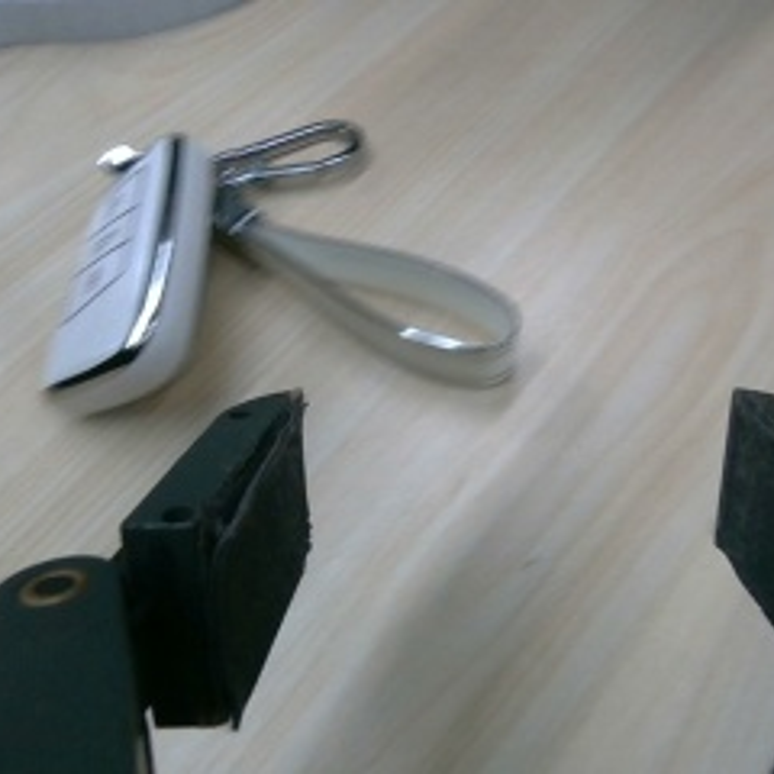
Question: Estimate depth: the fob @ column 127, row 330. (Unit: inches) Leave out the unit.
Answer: 5.8

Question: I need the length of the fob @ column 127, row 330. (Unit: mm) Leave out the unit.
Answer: 67

